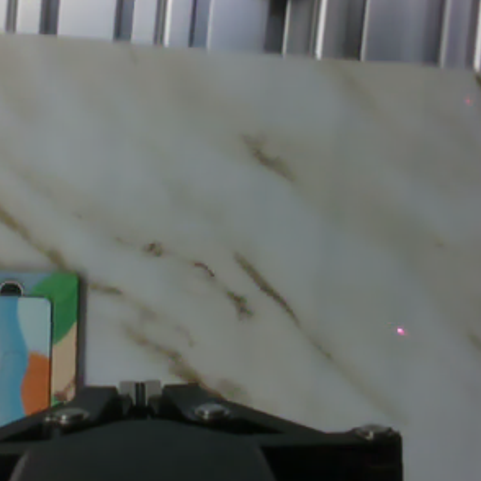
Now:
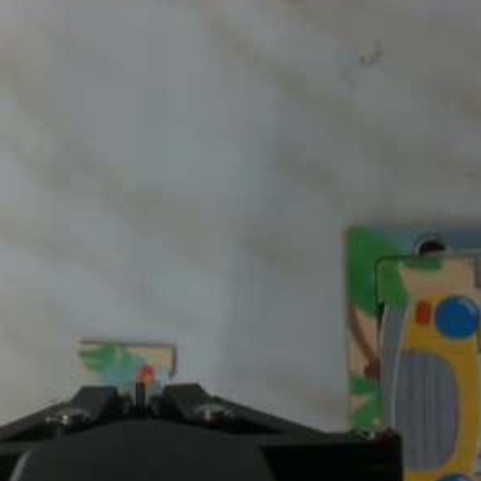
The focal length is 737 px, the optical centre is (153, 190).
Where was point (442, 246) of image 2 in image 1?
out of view
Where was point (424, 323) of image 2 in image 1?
out of view
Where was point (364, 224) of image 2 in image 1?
out of view
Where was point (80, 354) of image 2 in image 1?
out of view
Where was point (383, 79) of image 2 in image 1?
out of view
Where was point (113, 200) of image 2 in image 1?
out of view
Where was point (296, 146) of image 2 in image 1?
out of view
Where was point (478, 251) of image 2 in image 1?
out of view
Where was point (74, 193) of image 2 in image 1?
out of view
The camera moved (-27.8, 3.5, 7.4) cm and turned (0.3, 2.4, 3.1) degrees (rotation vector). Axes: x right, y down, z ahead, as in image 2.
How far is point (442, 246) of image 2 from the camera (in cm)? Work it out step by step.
Match in image 1: out of view, so can't triangulate
Estimated depth ~ 31.0 cm
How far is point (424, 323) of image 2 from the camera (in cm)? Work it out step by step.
Match in image 1: out of view, so can't triangulate
Estimated depth ~ 30.9 cm
